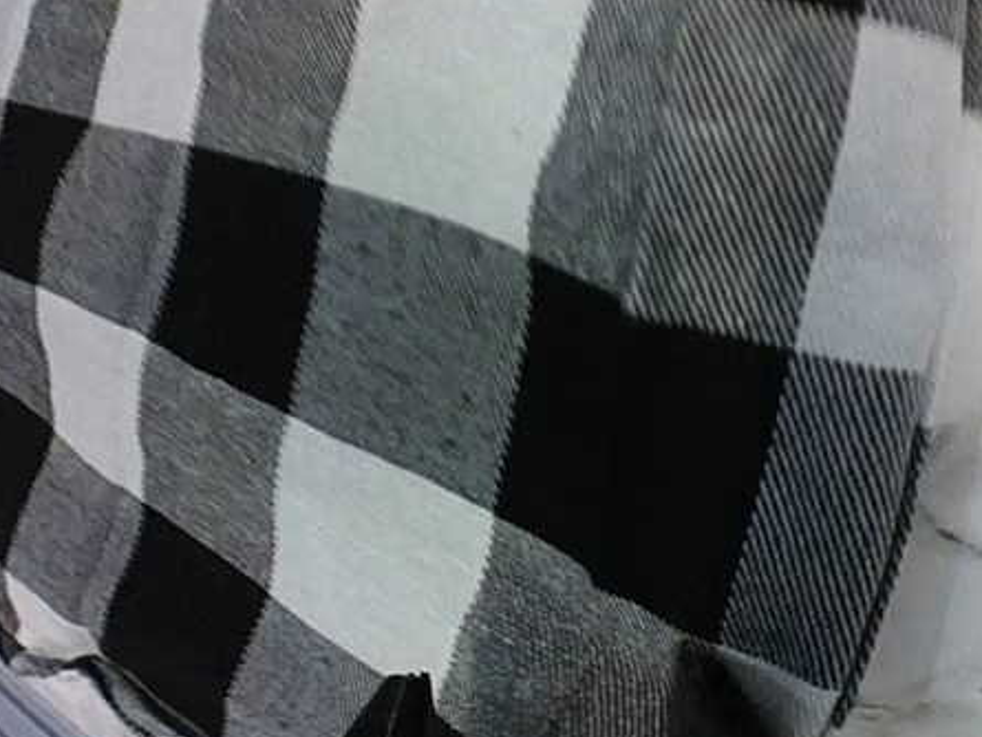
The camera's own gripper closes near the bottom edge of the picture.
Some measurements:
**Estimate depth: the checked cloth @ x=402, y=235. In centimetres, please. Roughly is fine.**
11

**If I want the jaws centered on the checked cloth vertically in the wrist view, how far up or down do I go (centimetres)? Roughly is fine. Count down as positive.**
-5

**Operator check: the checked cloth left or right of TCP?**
left

